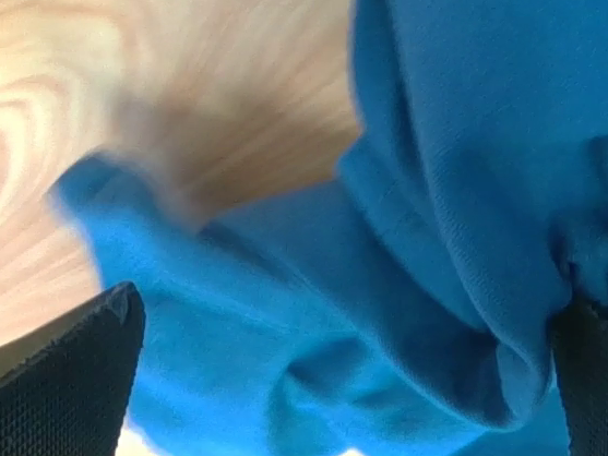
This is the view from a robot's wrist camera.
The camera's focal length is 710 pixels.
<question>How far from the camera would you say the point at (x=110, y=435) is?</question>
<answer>The depth is 13.1 centimeters.</answer>
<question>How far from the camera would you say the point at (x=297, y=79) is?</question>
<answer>The depth is 15.5 centimeters.</answer>
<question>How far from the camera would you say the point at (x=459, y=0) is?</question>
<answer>The depth is 11.5 centimeters.</answer>
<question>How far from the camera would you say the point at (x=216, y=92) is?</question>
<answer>The depth is 16.7 centimeters.</answer>
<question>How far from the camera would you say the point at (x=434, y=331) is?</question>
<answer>The depth is 15.1 centimeters.</answer>
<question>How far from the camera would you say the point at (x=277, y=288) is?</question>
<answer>The depth is 16.2 centimeters.</answer>
